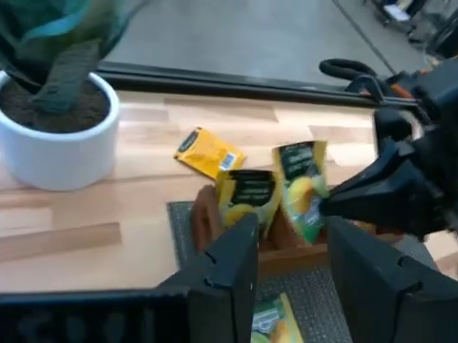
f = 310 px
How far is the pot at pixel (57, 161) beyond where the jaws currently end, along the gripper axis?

14.6 centimetres

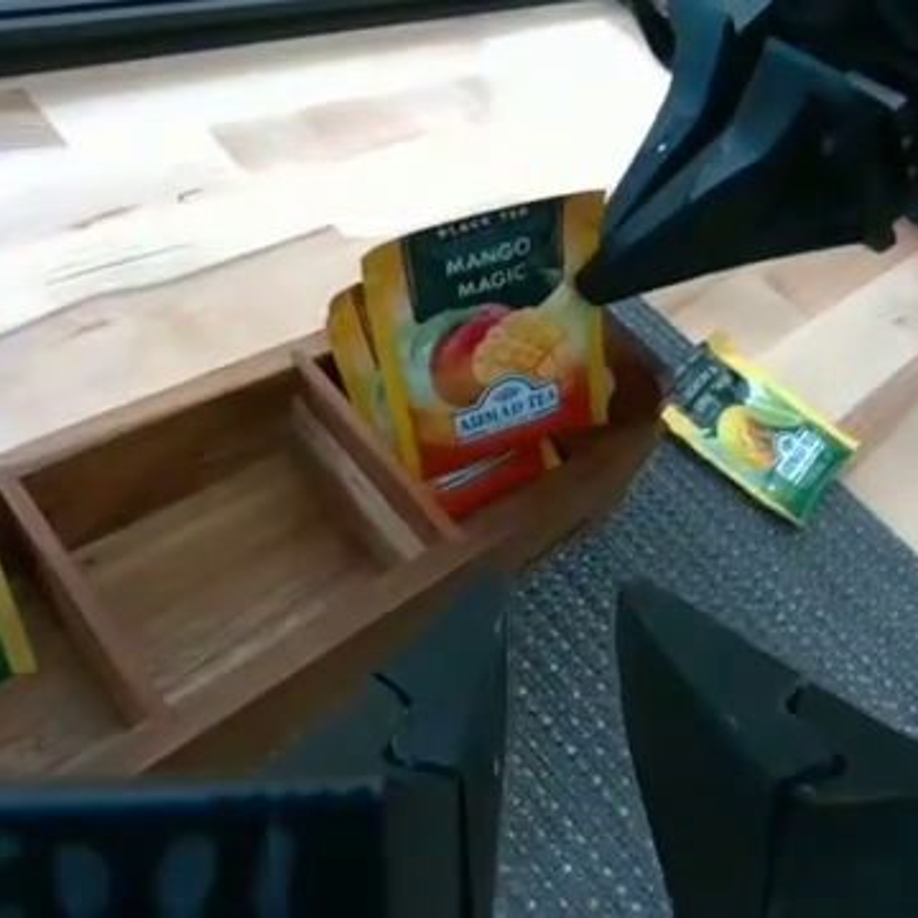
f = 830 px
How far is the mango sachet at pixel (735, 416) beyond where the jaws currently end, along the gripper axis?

21.8 centimetres

